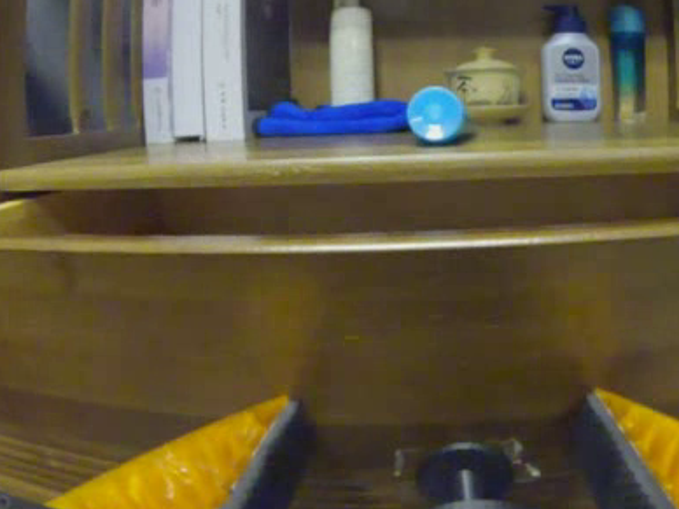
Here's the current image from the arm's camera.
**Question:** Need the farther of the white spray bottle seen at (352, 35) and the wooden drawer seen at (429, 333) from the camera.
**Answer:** Depth comparison of the white spray bottle seen at (352, 35) and the wooden drawer seen at (429, 333): the farther is the white spray bottle.

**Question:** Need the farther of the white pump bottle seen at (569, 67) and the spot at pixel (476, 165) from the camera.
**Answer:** Depth comparison of the white pump bottle seen at (569, 67) and the spot at pixel (476, 165): the farther is the white pump bottle seen at (569, 67).

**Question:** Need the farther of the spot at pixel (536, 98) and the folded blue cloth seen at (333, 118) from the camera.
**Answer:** Depth comparison of the spot at pixel (536, 98) and the folded blue cloth seen at (333, 118): the farther is the spot at pixel (536, 98).

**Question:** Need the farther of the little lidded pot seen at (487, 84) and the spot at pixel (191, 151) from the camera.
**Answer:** Depth comparison of the little lidded pot seen at (487, 84) and the spot at pixel (191, 151): the farther is the little lidded pot seen at (487, 84).

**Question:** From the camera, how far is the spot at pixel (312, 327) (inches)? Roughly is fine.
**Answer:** Relative to the camera, the spot at pixel (312, 327) sits at a depth of 6 inches.

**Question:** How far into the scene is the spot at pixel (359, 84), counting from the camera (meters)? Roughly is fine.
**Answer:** The estimated depth of the spot at pixel (359, 84) from the camera is 0.53 meters.

